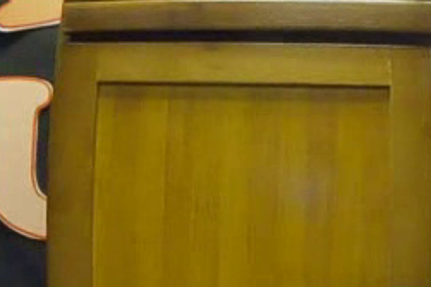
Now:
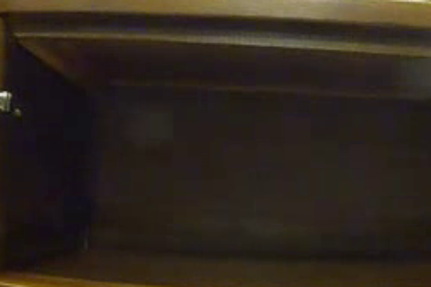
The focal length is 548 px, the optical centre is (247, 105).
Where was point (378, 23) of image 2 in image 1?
out of view
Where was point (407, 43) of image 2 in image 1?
out of view
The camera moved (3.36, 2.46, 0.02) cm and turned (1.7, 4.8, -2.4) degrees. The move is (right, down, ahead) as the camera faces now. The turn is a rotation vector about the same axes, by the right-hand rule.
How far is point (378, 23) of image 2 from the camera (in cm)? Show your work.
Same point in image 1: out of view, so can't triangulate
Depth by eye ≈ 38.4 cm
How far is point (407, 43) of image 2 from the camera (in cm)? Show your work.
Same point in image 1: out of view, so can't triangulate
Depth by eye ≈ 39.8 cm
